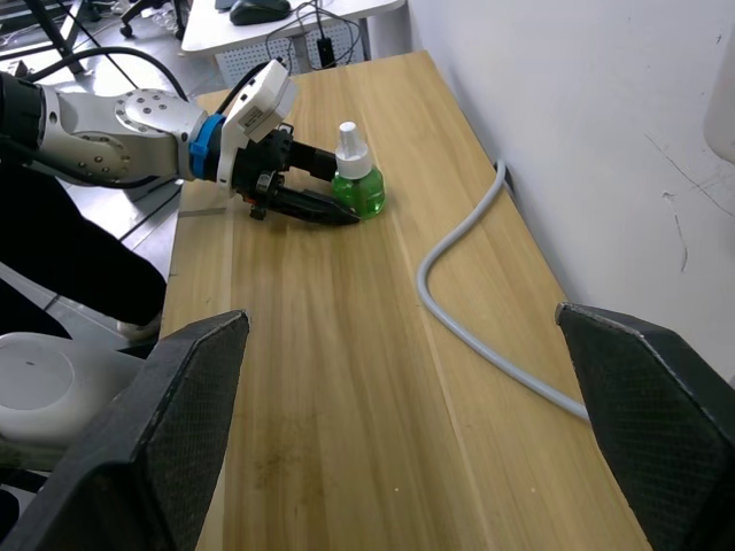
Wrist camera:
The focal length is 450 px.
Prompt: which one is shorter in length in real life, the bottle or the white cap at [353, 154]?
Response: The white cap

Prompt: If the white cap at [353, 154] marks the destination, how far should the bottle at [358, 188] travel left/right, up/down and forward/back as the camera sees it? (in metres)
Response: 0.004 metres to the left, 0.024 metres up, 0.015 metres back

